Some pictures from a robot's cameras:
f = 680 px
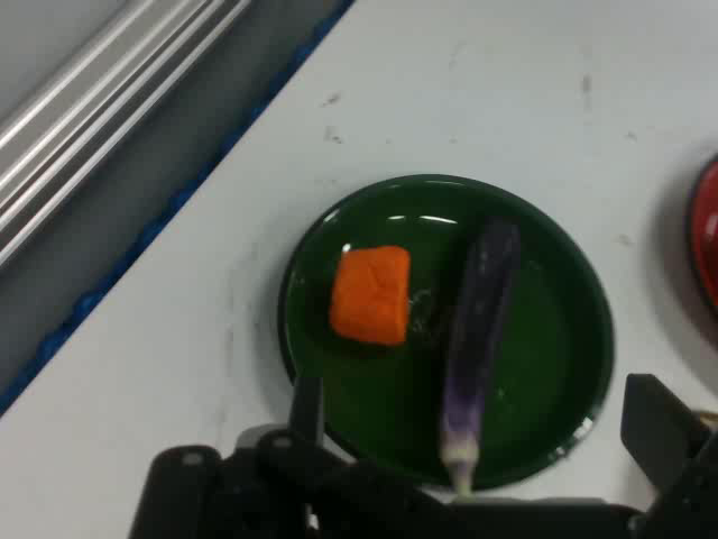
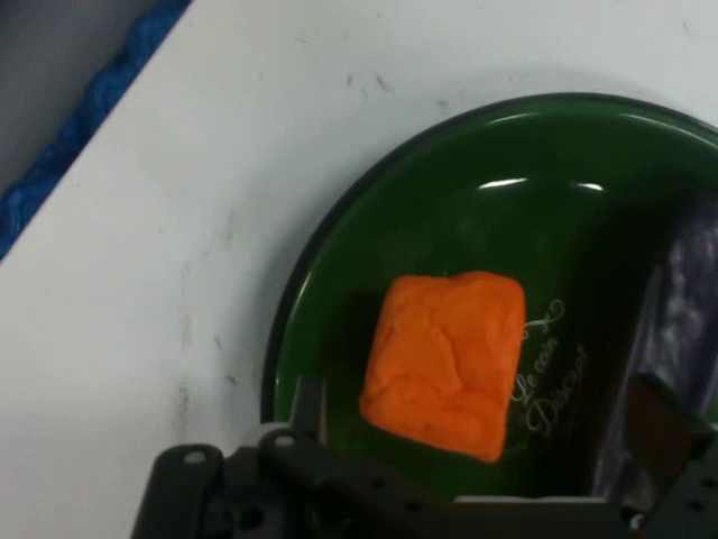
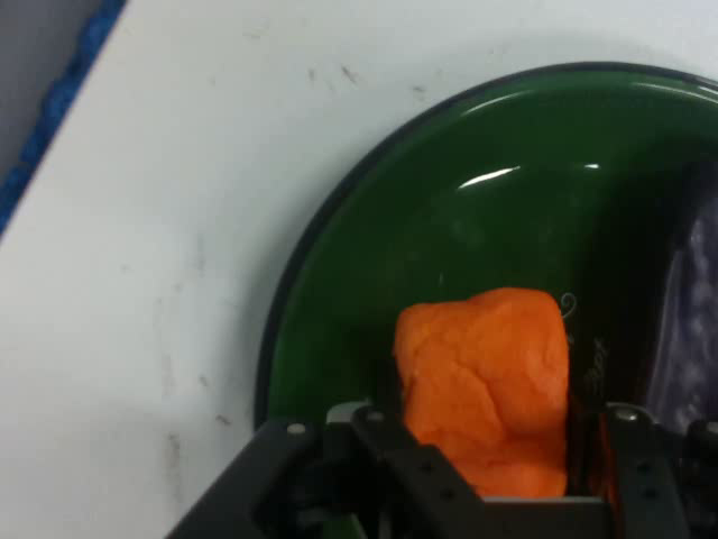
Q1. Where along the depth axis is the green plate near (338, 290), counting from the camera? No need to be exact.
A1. 238 millimeters

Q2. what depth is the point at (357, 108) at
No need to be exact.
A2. 259 millimeters

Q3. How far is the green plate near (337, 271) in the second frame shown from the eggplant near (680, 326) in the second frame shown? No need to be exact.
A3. 122 millimeters

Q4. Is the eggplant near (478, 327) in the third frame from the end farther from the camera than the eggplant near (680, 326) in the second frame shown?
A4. yes

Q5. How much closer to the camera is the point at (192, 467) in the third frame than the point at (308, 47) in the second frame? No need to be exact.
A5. 43 millimeters

